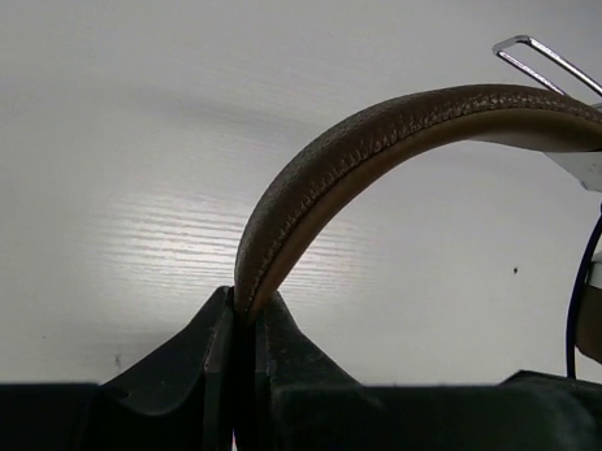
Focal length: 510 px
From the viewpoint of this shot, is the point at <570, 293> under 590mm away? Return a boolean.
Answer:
true
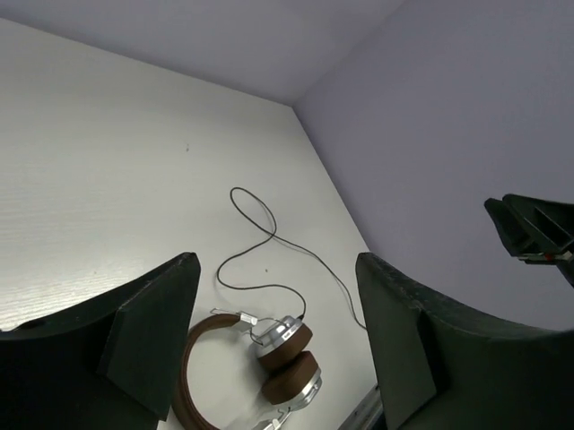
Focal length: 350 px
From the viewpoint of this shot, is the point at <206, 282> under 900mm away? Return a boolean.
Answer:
true
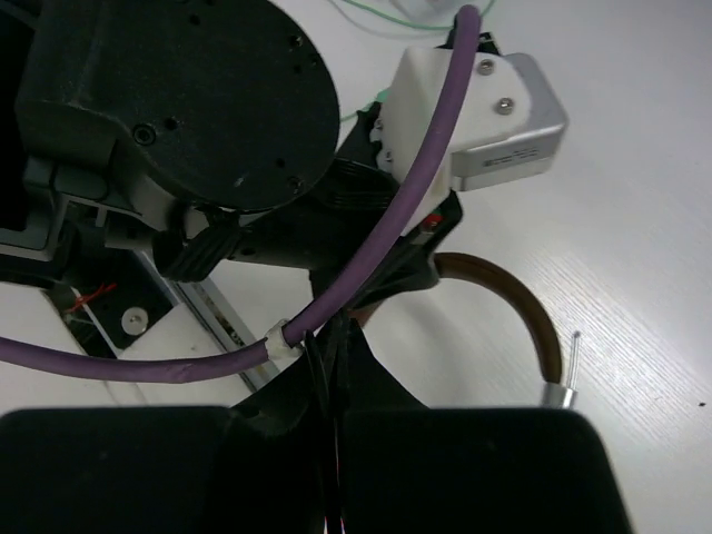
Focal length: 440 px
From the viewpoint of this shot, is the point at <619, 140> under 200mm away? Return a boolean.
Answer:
false
